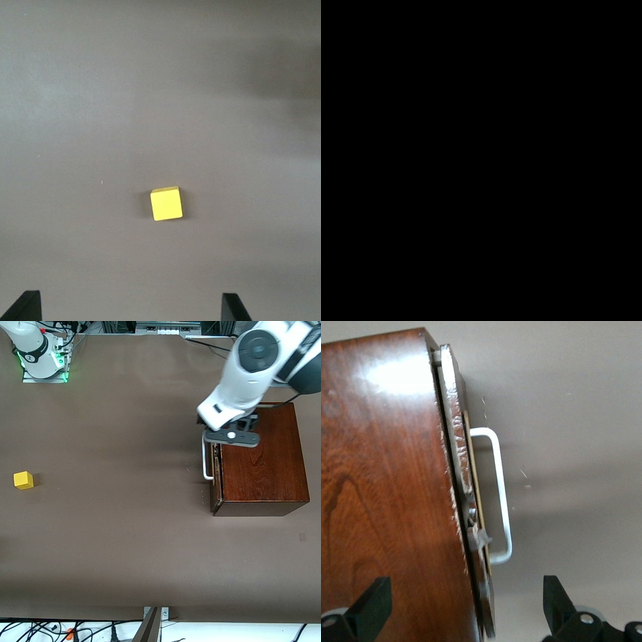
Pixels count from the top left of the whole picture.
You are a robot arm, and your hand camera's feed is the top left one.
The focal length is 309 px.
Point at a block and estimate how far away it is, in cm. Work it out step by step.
Position in the image: (166, 204)
Edges: (164, 188), (168, 219)
Span in pixels = sqrt((168 - 164)^2 + (219 - 188)^2) = 31 px
Real span ≈ 5.5 cm
Distance = focal length * real span / span in pixels = 309 * 5.5 / 31 = 54.8 cm
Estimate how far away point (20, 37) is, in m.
0.557
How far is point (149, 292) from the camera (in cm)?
61.0
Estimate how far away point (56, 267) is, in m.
0.616
